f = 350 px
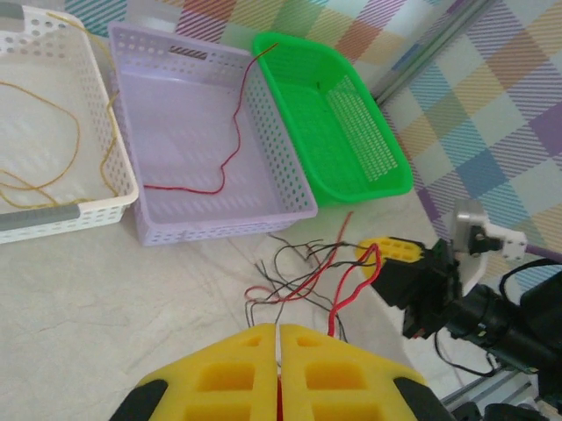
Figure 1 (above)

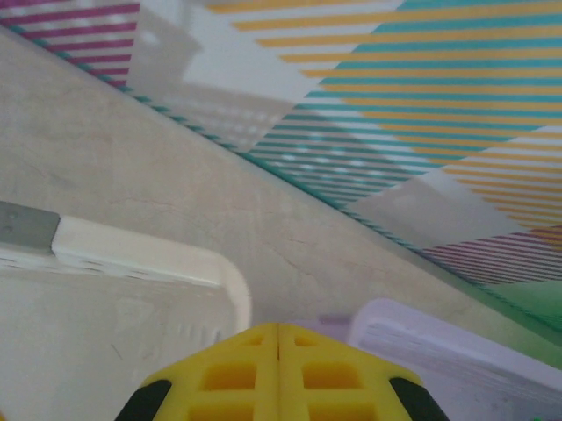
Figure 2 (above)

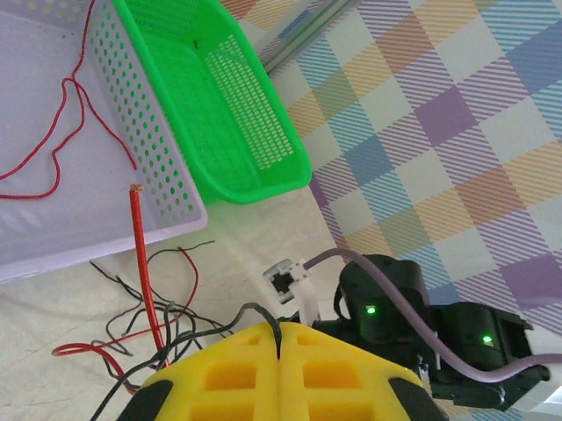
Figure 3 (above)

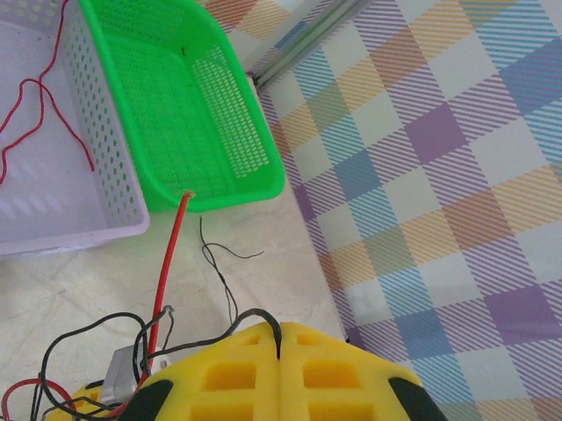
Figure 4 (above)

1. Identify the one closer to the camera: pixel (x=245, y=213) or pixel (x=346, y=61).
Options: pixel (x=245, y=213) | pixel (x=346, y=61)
pixel (x=245, y=213)
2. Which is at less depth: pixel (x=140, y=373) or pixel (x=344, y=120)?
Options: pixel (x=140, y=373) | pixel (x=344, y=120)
pixel (x=140, y=373)
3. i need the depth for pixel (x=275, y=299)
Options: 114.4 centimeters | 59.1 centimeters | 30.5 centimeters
59.1 centimeters
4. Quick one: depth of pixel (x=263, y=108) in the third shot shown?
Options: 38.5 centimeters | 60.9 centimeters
60.9 centimeters
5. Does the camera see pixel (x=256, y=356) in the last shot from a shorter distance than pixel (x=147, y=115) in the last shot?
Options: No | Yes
Yes
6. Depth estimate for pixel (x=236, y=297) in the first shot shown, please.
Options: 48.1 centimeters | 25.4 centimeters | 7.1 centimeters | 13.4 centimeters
48.1 centimeters
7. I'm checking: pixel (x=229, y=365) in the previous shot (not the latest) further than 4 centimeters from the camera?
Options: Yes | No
Yes
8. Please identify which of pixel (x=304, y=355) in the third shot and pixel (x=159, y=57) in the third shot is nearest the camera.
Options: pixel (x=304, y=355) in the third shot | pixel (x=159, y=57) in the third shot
pixel (x=304, y=355) in the third shot
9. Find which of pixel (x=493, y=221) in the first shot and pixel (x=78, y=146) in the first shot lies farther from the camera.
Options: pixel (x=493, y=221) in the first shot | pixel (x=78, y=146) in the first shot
pixel (x=493, y=221) in the first shot
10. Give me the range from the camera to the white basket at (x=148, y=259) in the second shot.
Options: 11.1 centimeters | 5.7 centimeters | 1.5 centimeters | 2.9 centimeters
11.1 centimeters
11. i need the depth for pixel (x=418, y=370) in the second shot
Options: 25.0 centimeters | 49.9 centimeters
25.0 centimeters
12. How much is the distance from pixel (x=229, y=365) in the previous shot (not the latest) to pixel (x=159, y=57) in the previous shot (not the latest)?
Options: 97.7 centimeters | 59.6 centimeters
59.6 centimeters
